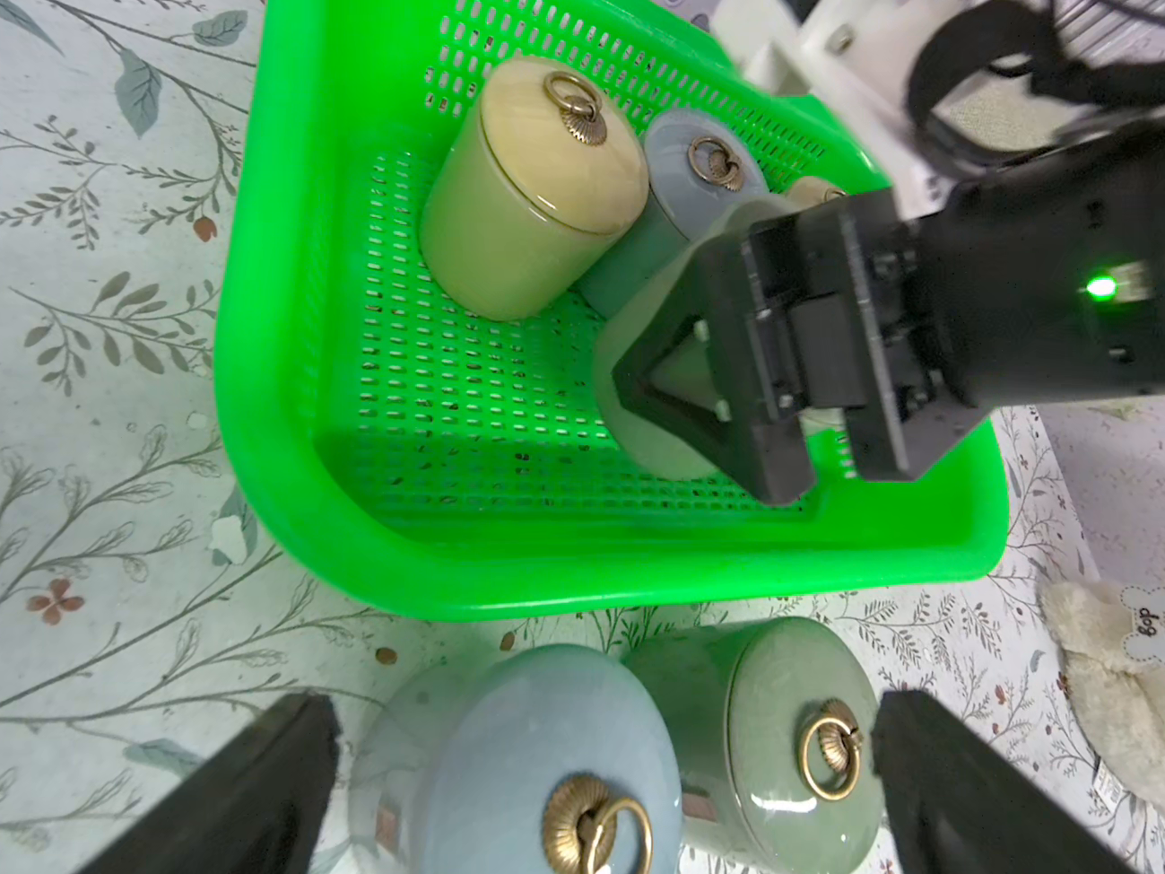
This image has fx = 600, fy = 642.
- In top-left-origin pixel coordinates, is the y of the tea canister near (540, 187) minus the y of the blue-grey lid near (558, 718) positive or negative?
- negative
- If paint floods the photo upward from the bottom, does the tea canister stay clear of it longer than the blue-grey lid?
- yes
